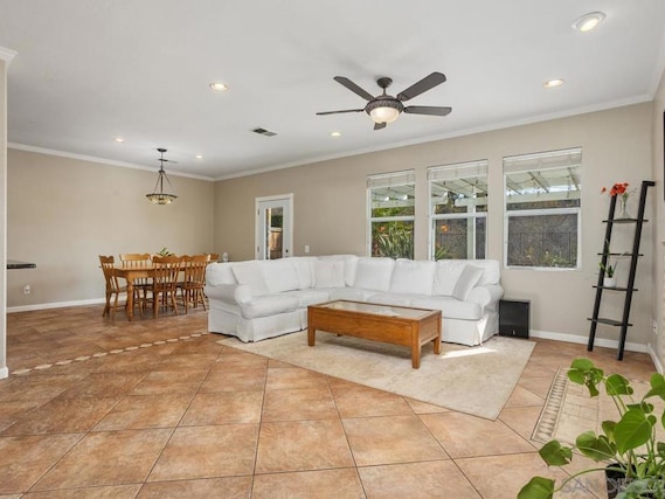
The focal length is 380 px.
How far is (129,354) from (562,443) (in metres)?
3.74

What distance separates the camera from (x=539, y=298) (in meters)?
4.66

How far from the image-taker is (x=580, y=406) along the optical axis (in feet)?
8.67

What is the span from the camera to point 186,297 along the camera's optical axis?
6.08 meters

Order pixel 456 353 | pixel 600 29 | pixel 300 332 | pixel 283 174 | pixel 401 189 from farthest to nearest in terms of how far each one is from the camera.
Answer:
pixel 283 174 > pixel 401 189 > pixel 300 332 > pixel 456 353 > pixel 600 29

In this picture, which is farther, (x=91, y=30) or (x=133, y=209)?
(x=133, y=209)

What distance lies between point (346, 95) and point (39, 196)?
5.60 metres

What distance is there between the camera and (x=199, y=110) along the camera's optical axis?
4.55 metres

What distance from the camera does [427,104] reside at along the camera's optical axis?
4.27m

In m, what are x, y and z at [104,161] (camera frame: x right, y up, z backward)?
(-4.22, 1.63, -7.11)

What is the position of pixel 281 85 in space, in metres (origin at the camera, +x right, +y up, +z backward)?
(-0.51, 1.64, -3.83)

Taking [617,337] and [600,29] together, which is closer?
[600,29]

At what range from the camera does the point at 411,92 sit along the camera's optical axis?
3.08 meters

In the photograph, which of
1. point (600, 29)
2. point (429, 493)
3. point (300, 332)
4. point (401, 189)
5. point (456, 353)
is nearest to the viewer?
point (429, 493)

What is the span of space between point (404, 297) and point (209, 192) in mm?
5882

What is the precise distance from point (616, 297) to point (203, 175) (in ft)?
25.6

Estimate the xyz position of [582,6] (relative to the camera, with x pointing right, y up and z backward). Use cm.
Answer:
(168, 163, -253)

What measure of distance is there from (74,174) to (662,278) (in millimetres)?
8373

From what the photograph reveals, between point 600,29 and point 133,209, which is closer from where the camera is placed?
point 600,29

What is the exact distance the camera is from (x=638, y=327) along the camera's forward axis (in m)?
4.03

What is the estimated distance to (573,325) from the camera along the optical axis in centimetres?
443

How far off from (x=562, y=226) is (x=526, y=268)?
651mm

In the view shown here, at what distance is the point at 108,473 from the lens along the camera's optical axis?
6.15 feet
